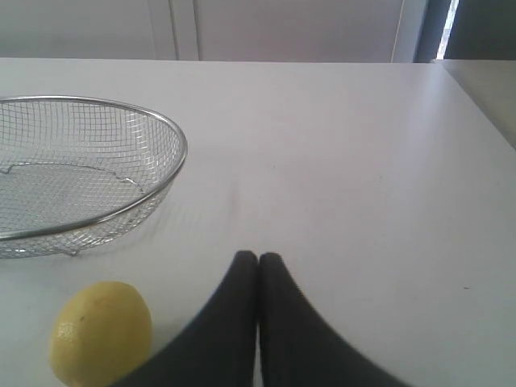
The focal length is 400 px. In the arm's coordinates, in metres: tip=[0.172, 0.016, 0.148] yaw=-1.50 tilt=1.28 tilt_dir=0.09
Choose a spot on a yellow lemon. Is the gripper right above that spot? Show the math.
Yellow lemon: at (101, 338)
Spot straight below the gripper: below the image
Error right in the image ≈ -0.093 m
Error up in the image ≈ 0.050 m
Image right, in the arm's axes = (cos(yaw), sin(yaw)) = (cos(-1.50), sin(-1.50)) = (0.071, -0.997)
Image up, in the arm's axes = (-sin(yaw), cos(yaw)) = (0.997, 0.071)
Move = error right × image right + error up × image up = -0.093 × (0.071, -0.997) + 0.050 × (0.997, 0.071) = (0.043, 0.096) m
Target = tip + move = (0.172, 0.016) + (0.043, 0.096) = (0.215, 0.112) m
Length of the move = √(0.043² + 0.096²) = 0.105 m
Lined up (within 0.02 m)? 0.105 ≥ 0.02, so no
